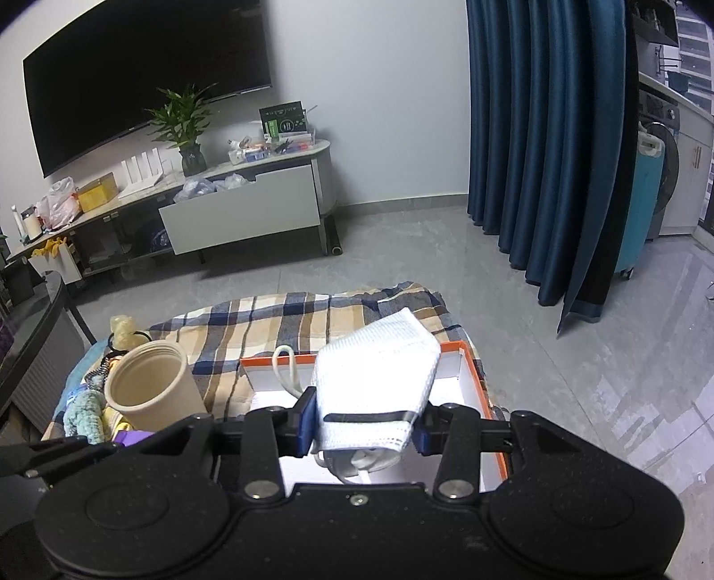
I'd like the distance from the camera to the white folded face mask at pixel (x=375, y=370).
Approx. 11.4 centimeters
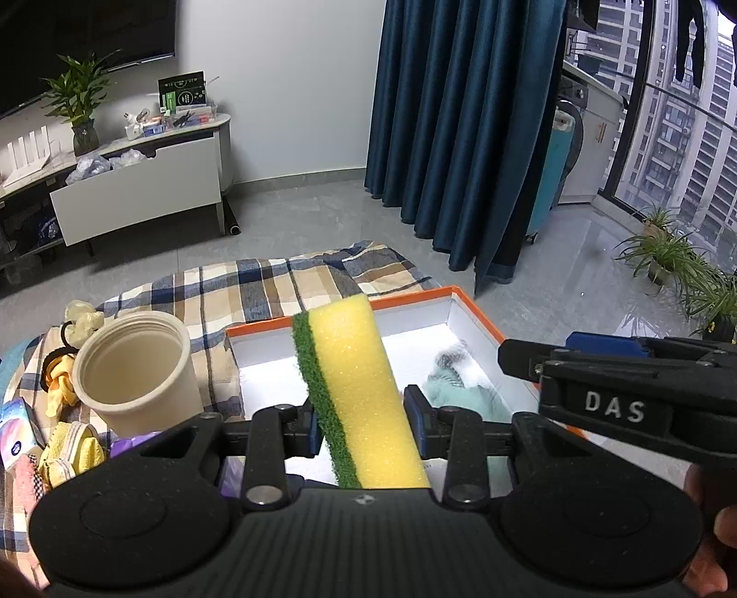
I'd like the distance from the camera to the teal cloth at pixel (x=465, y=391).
Approx. 29.6 centimeters
